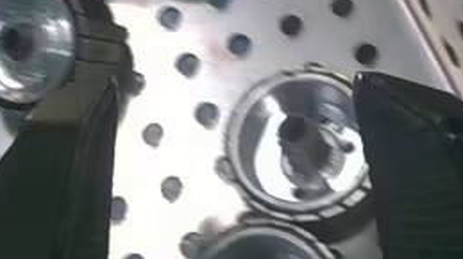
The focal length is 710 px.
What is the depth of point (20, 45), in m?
0.177
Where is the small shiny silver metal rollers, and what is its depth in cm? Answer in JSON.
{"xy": [301, 147], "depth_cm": 17.2}
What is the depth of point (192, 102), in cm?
18.9
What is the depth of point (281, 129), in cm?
17.4
